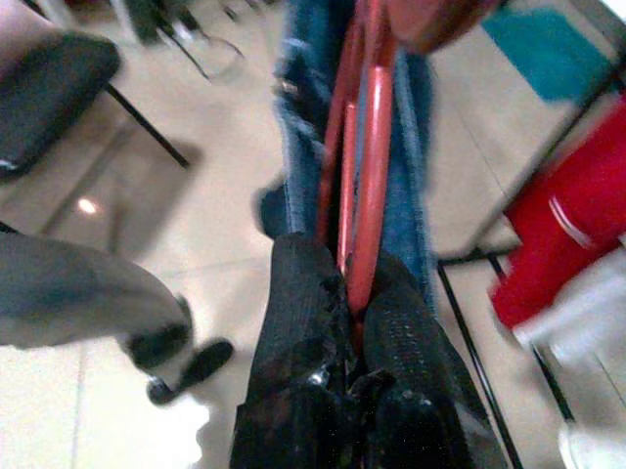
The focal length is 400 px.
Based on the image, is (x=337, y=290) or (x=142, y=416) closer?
(x=337, y=290)

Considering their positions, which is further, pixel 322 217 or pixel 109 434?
pixel 109 434

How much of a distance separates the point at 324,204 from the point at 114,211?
1.00 meters

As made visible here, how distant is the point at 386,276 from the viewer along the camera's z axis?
2.91 inches

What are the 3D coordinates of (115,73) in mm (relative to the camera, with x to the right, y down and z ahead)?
(-435, -344, 883)

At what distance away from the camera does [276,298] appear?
0.07m

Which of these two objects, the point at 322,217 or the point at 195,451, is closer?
the point at 322,217

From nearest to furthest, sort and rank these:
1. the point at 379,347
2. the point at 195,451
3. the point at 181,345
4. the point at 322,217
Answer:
the point at 379,347
the point at 322,217
the point at 181,345
the point at 195,451

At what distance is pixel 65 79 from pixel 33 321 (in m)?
0.70

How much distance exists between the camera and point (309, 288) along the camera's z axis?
66mm

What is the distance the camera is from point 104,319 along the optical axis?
0.39 m

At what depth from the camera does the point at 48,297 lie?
322 mm

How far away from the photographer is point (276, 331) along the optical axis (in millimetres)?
62

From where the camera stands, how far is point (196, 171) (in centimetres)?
105.2

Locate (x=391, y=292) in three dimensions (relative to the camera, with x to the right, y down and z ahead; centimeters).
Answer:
(1.4, 1.1, 6.9)

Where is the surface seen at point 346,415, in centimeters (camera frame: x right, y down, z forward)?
(0.5, 2.7, 5.7)

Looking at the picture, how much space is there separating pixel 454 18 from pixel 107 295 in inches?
15.76

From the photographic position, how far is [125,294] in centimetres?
41.2

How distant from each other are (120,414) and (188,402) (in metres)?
0.14

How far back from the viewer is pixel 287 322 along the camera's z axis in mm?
63

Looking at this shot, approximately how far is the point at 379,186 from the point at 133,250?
97.8cm

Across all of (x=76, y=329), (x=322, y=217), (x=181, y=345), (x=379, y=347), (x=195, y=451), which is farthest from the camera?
(x=195, y=451)

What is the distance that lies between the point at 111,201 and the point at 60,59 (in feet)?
1.10
